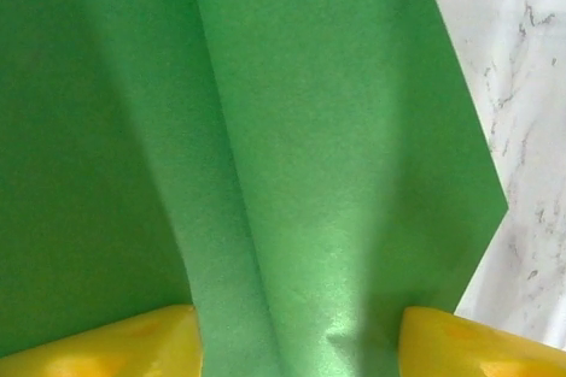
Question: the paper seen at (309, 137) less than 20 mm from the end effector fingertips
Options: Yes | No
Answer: No

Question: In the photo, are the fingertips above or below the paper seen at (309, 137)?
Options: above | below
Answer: below

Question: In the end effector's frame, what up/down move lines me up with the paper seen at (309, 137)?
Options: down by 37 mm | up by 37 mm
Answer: up by 37 mm

